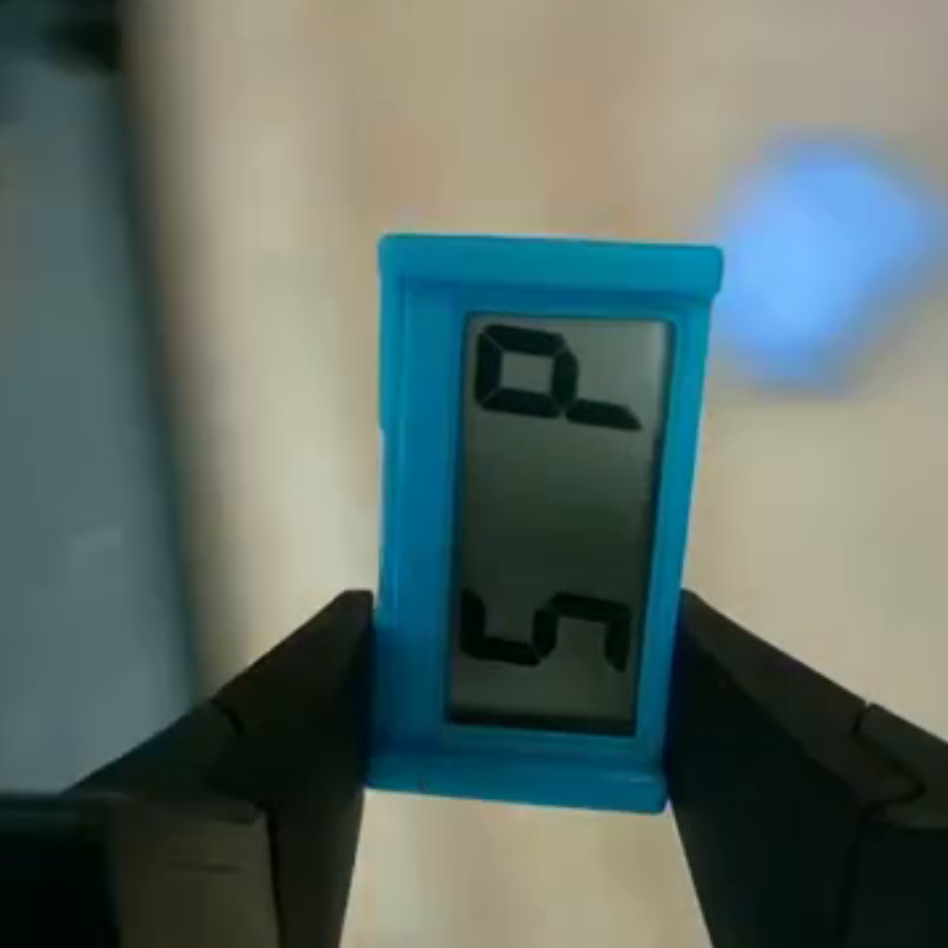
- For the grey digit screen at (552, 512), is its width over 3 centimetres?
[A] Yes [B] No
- [B]
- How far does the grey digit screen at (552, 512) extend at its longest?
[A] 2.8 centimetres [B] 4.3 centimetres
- [B]
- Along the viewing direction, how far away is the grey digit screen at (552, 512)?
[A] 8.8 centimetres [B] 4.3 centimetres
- [A]
